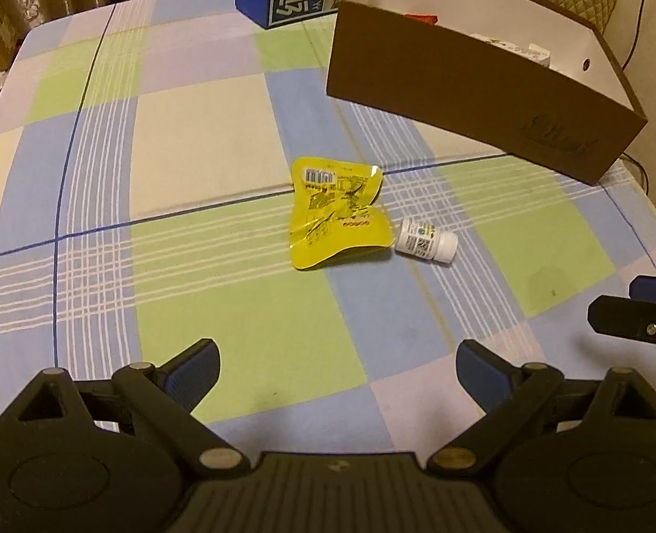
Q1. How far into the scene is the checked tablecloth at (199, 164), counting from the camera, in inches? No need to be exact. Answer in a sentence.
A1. Along the camera's viewing axis, the checked tablecloth at (199, 164) is 13 inches out.

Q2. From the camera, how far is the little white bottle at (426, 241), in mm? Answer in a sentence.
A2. The little white bottle at (426, 241) has a depth from the camera of 303 millimetres.

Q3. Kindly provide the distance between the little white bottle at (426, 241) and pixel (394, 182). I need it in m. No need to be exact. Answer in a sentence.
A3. The estimated distance from pixel (394, 182) to the little white bottle at (426, 241) is 0.08 metres.

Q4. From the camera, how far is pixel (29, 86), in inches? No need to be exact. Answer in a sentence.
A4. The range from the camera to pixel (29, 86) is 15 inches.

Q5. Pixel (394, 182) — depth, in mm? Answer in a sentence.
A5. The estimated depth of pixel (394, 182) from the camera is 362 millimetres.

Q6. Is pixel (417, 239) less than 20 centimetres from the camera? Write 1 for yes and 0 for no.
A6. 0

